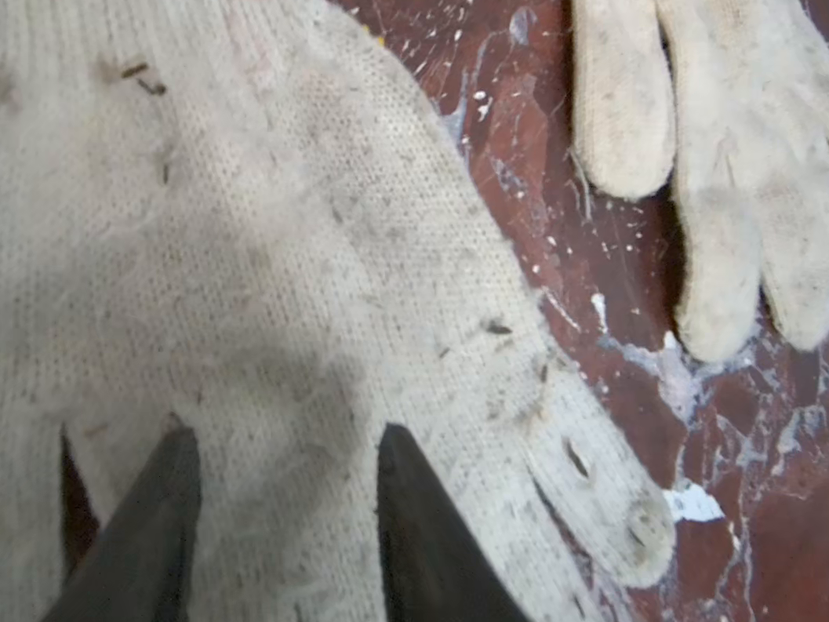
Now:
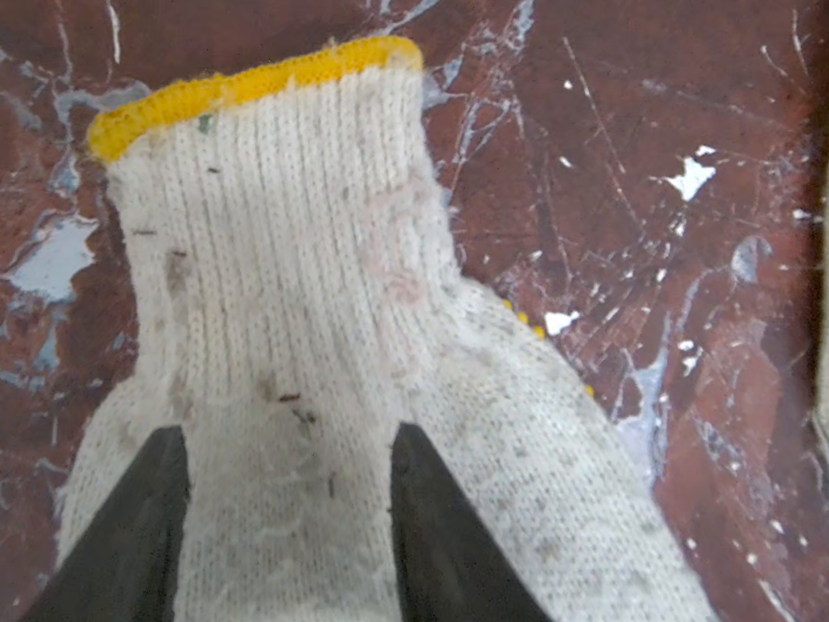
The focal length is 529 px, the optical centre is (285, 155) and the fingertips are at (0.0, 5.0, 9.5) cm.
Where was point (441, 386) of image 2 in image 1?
[293, 89]
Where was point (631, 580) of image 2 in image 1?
[463, 255]
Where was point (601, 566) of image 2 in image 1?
[439, 247]
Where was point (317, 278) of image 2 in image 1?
out of view
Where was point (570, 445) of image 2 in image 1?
[409, 146]
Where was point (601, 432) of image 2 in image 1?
[435, 126]
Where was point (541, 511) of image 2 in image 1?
[387, 207]
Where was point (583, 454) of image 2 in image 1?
[420, 152]
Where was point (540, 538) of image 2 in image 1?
[389, 227]
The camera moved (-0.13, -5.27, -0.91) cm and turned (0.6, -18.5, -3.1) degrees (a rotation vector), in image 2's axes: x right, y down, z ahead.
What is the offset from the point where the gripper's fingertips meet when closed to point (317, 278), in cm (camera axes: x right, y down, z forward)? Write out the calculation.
Same point in image 1: out of view, so can't triangulate
Estimated depth ≈ 11.0 cm
Right of the camera ≈ 0.7 cm
Down from the camera ≈ 2.4 cm
From the fingertips = (right, down, depth) - fingertips = (0.7, 2.4, 11.0) - (0.0, 5.0, 9.5) = (0.7, -2.6, 1.5) cm
Would closing now pinch that exact spot? no
